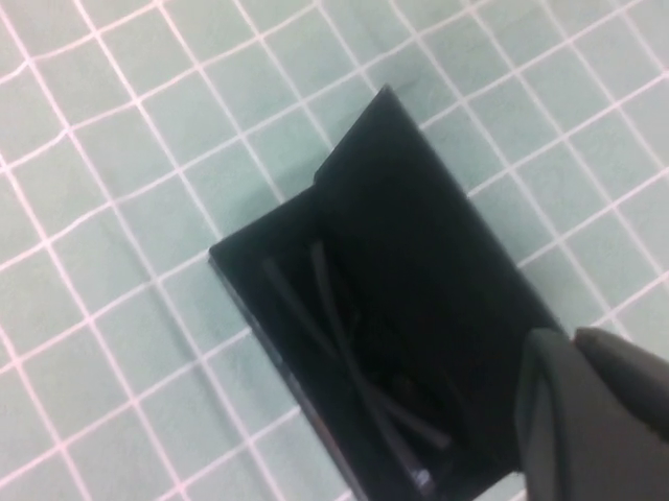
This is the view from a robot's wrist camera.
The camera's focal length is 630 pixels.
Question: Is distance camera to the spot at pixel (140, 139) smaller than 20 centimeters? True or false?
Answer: False.

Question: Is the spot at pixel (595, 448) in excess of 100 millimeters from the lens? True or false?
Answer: False.

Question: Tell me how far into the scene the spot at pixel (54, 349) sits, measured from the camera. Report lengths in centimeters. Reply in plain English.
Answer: Looking through the camera, the spot at pixel (54, 349) is about 34.6 centimeters away.

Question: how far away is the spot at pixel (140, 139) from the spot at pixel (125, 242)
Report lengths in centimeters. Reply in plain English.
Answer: A straight line from the spot at pixel (125, 242) to the spot at pixel (140, 139) would be 6.7 centimeters long.

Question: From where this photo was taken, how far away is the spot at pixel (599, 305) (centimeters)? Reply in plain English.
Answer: The spot at pixel (599, 305) has a depth from the camera of 37.2 centimeters.

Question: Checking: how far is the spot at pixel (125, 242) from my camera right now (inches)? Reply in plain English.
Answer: The estimated depth of the spot at pixel (125, 242) from the camera is 14.5 inches.

